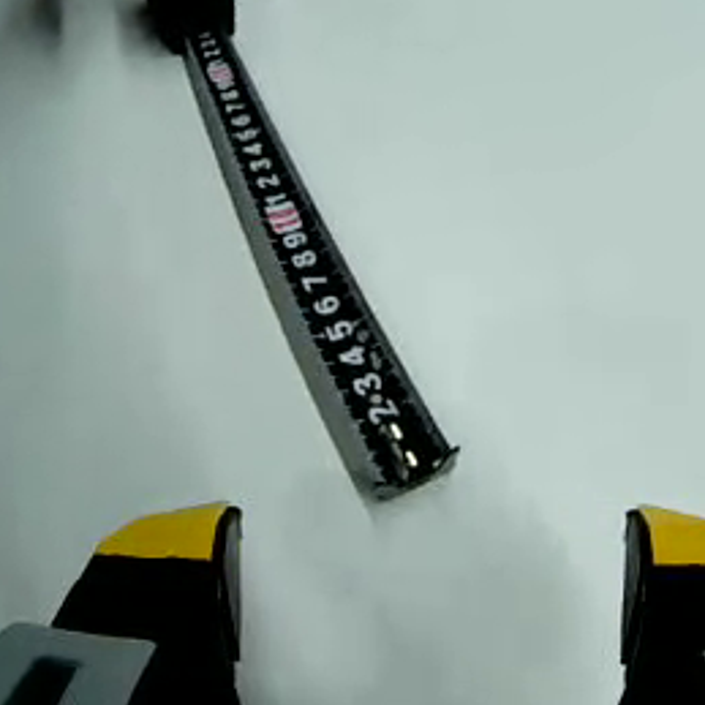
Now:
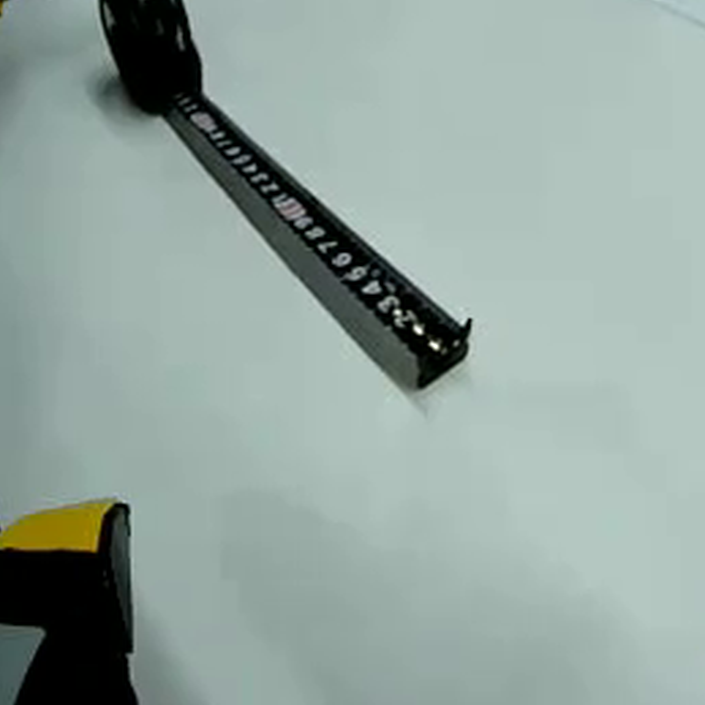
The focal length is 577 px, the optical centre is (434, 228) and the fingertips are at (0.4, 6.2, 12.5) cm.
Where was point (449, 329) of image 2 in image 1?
[433, 443]
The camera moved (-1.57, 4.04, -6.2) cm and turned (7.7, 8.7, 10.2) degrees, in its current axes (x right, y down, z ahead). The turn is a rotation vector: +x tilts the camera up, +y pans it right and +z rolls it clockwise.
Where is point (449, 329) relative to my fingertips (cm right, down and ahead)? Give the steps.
Same point in image 1: (433, 443)
Lens distortion: small
With the camera's turn undone = (433, 443) rotated by (-7.7, -8.7, -10.2) degrees = (390, 543)
Disparity in y = 543 − 329 = 214 px
Pixels from centre = 543 − 228 = 315 px
Depth = (focal length × move down − pixels from centre × move ahead) ÷ disparity = (577 × 4.04 − 315 × (-6.2)) ÷ 214 = (2331.08 − (-1953)) ÷ 214 = 4284.08 ÷ 214 = 20.0 cm
Right of the camera = (x − centre x) × depth ÷ focal length = (449 − 434) × 20.0 ÷ 577 = 0.5 cm
Down from the camera = (y − centre y) × depth ÷ focal length = (329 − 228) × 20.0 ÷ 577 = 3.5 cm
From the fingertips = (right, down, depth) − fingertips = (0.5, 3.5, 20.0) − (0.4, 6.2, 12.5) = (0.1, -2.7, 7.5) cm
Between the fingers? no
